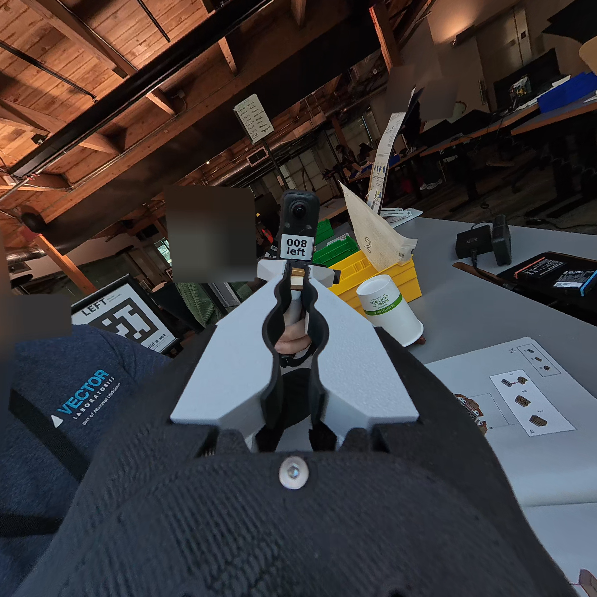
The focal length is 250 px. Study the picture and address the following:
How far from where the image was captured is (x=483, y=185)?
3102 millimetres

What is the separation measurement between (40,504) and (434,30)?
7.23m

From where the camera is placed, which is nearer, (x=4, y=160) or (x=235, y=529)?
(x=235, y=529)

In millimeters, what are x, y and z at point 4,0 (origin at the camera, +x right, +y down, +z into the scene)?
(-2412, -2448, 2057)

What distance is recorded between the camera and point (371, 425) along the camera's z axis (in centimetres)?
6.3

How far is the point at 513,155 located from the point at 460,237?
10.529 feet

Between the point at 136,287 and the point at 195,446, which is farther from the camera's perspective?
the point at 136,287

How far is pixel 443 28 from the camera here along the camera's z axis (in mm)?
4502

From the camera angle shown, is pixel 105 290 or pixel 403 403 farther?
pixel 105 290

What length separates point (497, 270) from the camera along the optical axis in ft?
1.62

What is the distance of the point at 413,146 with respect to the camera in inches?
141.67

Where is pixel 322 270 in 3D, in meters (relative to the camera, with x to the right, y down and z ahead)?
(0.018, -0.022, 0.191)

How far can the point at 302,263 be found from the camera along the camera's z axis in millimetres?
266

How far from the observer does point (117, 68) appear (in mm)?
2856

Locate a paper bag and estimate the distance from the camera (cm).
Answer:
(371, 232), 56.5 cm

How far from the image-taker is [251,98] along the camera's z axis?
7.254 feet

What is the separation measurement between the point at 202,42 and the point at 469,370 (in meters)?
4.30

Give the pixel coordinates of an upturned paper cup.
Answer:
[389, 308]

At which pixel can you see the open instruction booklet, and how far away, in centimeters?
(533, 420), 25.8 centimeters

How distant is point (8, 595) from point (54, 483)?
0.263 ft
